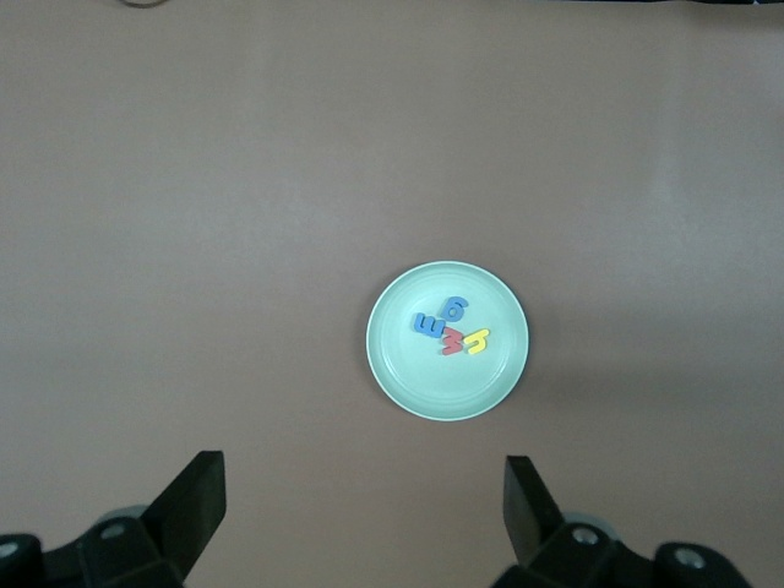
In which direction and by how much should the end effector translate sideways to align with the green plate @ (404, 390)?
a. 2.1 centimeters to the left
b. 2.1 centimeters to the right
=> b
How far ahead of the fingertips, in the direction they point, is the green plate @ (404, 390)?
a. 192.7 centimeters
b. 43.9 centimeters
c. 92.0 centimeters
=> b
